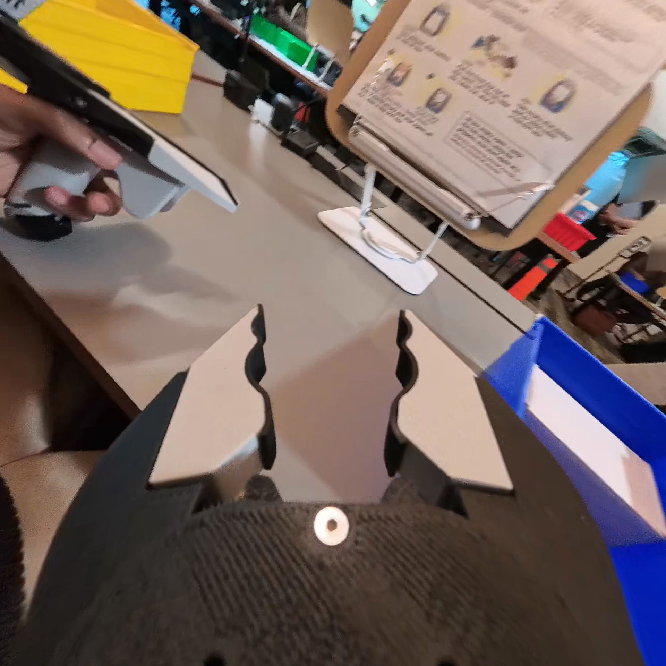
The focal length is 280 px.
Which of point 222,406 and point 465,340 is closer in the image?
point 222,406

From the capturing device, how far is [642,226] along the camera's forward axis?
468.2cm

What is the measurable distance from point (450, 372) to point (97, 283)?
267mm

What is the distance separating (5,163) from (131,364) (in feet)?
0.53

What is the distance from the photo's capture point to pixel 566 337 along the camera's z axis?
33.6 centimetres

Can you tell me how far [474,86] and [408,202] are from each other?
3586mm

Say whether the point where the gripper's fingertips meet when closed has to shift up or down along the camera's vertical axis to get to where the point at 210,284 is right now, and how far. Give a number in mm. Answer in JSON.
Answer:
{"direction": "up", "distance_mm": 34}

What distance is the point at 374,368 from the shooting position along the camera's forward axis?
0.30 m

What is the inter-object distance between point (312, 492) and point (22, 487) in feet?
0.66

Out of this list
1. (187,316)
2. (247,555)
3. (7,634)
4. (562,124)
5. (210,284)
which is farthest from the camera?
(562,124)

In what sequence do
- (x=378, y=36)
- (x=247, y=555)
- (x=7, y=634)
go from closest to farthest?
(x=247, y=555) < (x=7, y=634) < (x=378, y=36)

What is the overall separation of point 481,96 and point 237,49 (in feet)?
8.38

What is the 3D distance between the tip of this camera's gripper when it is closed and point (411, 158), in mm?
322

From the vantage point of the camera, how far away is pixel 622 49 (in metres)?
0.31

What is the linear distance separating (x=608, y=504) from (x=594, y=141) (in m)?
0.39

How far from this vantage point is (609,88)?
0.31 m

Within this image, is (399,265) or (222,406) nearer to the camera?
(222,406)

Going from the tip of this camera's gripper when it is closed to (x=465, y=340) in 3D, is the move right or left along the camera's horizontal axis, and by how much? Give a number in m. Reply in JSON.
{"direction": "right", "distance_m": 0.209}

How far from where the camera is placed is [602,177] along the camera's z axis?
383.3 centimetres

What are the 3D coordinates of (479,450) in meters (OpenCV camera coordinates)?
(0.035, 0.028, 0.067)

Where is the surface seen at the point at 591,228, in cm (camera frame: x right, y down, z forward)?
(250.1, -101.0, 270.7)

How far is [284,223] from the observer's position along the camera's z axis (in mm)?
420

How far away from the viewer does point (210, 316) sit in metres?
0.25

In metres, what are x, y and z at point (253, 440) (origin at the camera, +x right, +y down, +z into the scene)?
(-0.020, 0.026, 0.069)

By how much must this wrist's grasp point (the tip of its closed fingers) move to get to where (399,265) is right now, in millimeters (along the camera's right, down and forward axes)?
(119, -107, 349)

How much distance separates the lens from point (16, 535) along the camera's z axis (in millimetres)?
170
